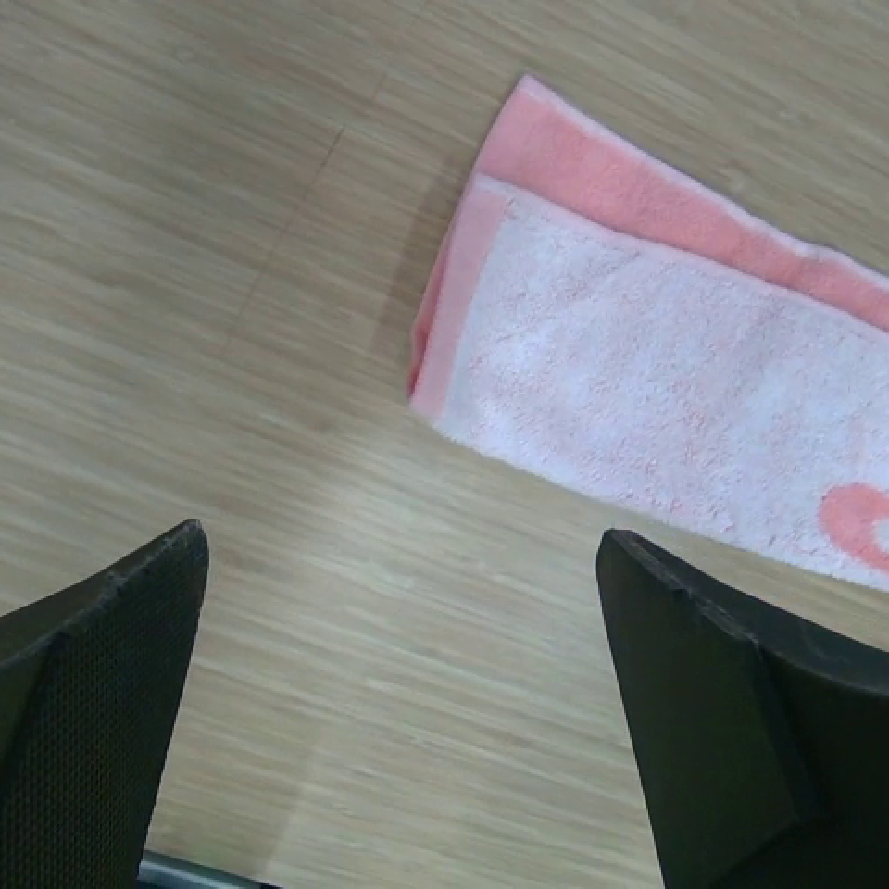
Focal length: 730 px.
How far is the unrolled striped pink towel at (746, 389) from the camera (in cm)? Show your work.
Physical span ≈ 13.0 cm
Edges: (690, 528), (806, 245)
Span in the image = √((806 − 690)² + (528 − 245)²) = 306 px
Depth = focal length × physical span / span in the image = 730 × 13.0 / 306 = 31.0 cm
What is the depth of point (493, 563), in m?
0.323
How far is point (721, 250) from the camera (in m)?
0.301
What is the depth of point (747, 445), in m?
0.321
